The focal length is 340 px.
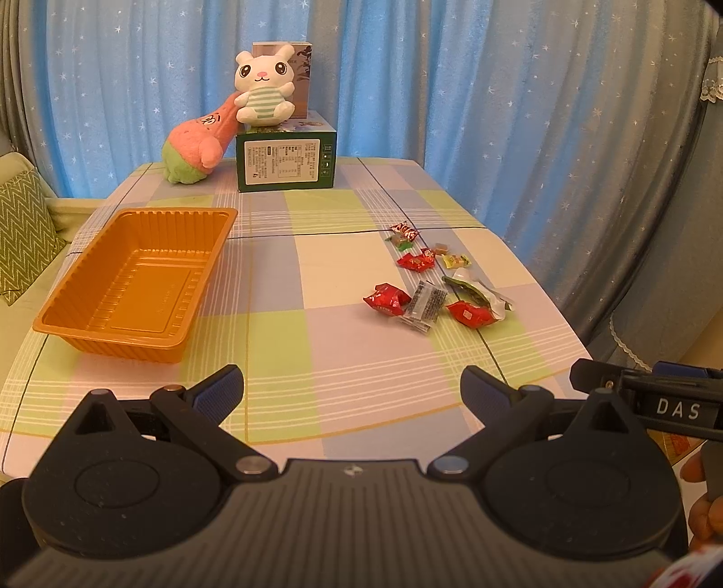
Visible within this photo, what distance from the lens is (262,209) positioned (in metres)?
0.606

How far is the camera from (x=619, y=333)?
1003mm

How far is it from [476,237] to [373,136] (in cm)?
54.7

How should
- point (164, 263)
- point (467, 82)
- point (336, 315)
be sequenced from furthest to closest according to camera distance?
point (467, 82) → point (164, 263) → point (336, 315)

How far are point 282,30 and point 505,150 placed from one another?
75.4 cm

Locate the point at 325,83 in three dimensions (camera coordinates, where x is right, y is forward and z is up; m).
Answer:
(-0.073, 0.779, 0.534)

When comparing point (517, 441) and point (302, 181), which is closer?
point (517, 441)

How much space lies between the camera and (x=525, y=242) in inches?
45.78

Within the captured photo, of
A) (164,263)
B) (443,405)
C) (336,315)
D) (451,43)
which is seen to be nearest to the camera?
(443,405)

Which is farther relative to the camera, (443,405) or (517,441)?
(443,405)

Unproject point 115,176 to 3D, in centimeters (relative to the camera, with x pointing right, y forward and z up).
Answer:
(-94.5, 105.2, 43.5)

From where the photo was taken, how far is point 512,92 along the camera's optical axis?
78.0cm

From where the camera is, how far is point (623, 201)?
0.922 m

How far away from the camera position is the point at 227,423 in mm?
289

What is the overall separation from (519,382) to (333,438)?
9.01 inches

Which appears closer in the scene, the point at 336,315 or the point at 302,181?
the point at 336,315

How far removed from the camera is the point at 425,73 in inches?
29.69

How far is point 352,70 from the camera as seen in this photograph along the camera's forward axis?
0.808m

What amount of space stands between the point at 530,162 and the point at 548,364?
0.838 meters

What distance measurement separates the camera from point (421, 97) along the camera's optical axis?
0.801m

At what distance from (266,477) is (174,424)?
0.031m

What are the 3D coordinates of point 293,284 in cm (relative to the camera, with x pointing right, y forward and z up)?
(-8.1, 45.6, 0.2)

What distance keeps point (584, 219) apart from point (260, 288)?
114.1 cm
